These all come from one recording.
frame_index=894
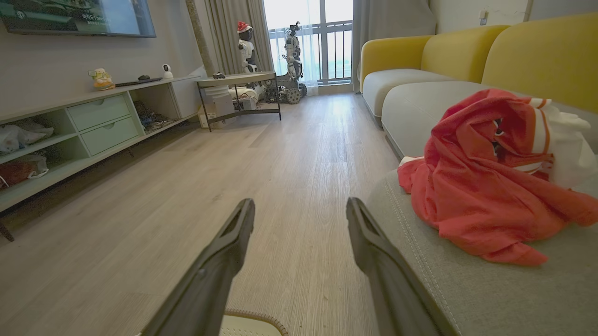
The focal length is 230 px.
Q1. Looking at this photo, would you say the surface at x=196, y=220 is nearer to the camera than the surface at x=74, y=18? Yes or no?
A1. Yes.

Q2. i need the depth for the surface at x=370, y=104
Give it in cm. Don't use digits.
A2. Two hundred one centimetres.

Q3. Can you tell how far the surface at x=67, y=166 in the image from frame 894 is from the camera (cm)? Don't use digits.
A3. One hundred thirty centimetres.

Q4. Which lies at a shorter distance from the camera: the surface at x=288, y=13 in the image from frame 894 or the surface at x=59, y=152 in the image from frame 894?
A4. The surface at x=59, y=152 in the image from frame 894.

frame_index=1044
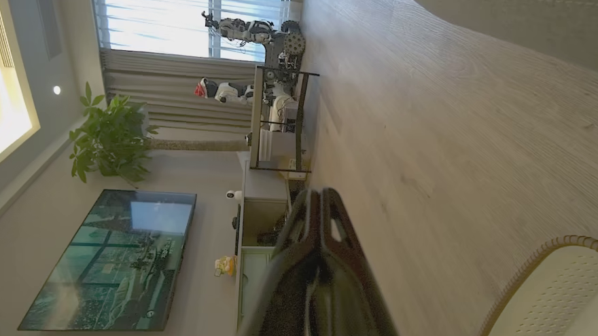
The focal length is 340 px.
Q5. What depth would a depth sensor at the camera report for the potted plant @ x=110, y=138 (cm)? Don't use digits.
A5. Three hundred forty-seven centimetres.

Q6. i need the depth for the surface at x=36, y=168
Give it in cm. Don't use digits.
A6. Three hundred twenty-three centimetres.

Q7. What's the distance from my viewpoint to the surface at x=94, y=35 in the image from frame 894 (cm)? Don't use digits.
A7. One hundred seventy-six centimetres.

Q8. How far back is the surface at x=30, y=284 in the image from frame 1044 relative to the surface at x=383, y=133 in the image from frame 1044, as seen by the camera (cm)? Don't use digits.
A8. One hundred eleven centimetres.

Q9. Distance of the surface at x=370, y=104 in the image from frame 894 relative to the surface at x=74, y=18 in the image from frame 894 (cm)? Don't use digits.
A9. Two hundred thirty-five centimetres.

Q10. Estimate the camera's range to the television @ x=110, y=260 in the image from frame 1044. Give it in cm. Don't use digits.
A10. Two hundred fifty-two centimetres.

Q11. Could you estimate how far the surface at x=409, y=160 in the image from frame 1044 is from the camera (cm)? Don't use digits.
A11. One hundred three centimetres.

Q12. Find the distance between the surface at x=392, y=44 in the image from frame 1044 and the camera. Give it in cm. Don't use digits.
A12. One hundred eighteen centimetres.

